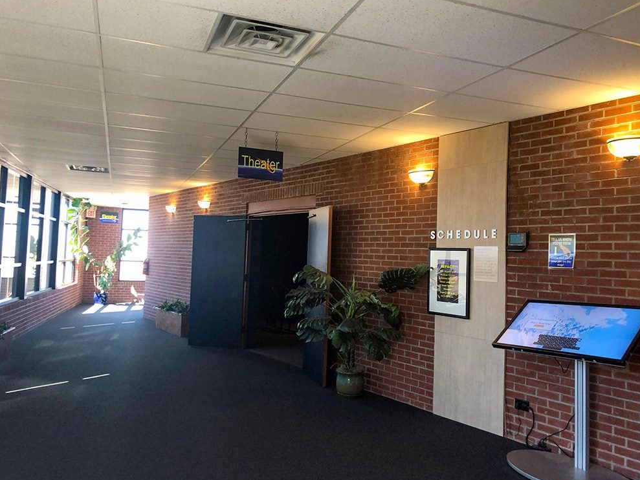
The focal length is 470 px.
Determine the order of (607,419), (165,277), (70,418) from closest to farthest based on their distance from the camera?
(607,419) < (70,418) < (165,277)

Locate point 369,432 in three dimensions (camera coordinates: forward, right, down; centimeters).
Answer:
(425, 46, 176)

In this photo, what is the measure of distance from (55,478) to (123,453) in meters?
0.52

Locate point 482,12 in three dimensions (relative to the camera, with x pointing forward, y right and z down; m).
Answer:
(2.46, 0.86, -1.20)

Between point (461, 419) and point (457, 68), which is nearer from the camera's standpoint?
point (457, 68)

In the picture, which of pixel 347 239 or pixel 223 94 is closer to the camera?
pixel 223 94

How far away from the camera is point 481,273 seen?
4473mm

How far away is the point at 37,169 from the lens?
8.01 metres

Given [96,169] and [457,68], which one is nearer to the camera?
[457,68]

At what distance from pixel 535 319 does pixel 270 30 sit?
2908 millimetres

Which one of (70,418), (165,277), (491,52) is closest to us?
(491,52)

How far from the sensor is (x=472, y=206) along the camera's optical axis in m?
4.59

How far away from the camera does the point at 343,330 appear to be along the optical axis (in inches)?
193

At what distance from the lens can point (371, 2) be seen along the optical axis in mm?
2419

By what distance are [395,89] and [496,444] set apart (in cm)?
312

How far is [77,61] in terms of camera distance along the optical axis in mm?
3285

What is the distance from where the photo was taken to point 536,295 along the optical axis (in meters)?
4.05

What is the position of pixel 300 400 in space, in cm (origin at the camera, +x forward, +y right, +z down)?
(513, -21, 176)

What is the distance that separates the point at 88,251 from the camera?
14.1m

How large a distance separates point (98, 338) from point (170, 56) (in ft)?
22.5

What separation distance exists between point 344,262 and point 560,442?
310cm

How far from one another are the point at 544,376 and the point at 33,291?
32.0 ft

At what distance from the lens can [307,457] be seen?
3668 mm
